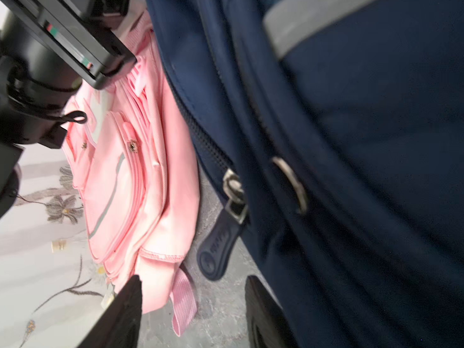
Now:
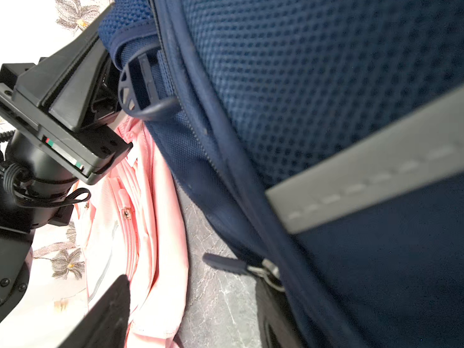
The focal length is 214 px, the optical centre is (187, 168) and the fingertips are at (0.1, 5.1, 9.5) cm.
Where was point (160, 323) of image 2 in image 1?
[169, 248]
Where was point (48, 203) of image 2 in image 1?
[43, 115]
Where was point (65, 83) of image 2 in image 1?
out of view
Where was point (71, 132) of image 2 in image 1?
[79, 19]
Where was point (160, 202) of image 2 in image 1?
[171, 132]
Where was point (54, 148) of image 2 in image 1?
[58, 39]
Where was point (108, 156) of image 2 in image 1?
[119, 56]
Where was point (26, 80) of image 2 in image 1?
out of view
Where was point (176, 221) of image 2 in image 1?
[188, 152]
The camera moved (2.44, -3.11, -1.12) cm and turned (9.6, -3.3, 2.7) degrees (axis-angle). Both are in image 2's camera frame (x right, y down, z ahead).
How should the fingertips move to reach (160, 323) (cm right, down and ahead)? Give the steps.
Match in image 1: (169, 248)
Lens distortion: small, but non-square pixels can throw off triangulation
Depth by eye ~ 21.1 cm
Right of the camera ~ -2.7 cm
Down from the camera ~ 14.4 cm
From the fingertips = (right, down, depth) - fingertips = (-2.7, 14.4, 21.1) - (0.1, 5.1, 9.5) = (-2.8, 9.3, 11.6) cm
Between the fingers? no
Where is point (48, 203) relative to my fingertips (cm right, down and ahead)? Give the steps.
Match in image 1: (43, 115)
Lens distortion: small, but non-square pixels can throw off triangulation
Depth by eye ~ 18.6 cm
Right of the camera = (x - centre x) * depth / focal length = (48 - 187) * 18.6 / 214 = -12.1 cm
Down from the camera = (y - centre y) * depth / focal length = (203 - 168) * 18.6 / 214 = 3.0 cm
From the fingertips = (right, down, depth) - fingertips = (-12.1, 3.0, 18.6) - (0.1, 5.1, 9.5) = (-12.2, -2.1, 9.1) cm
Between the fingers? no
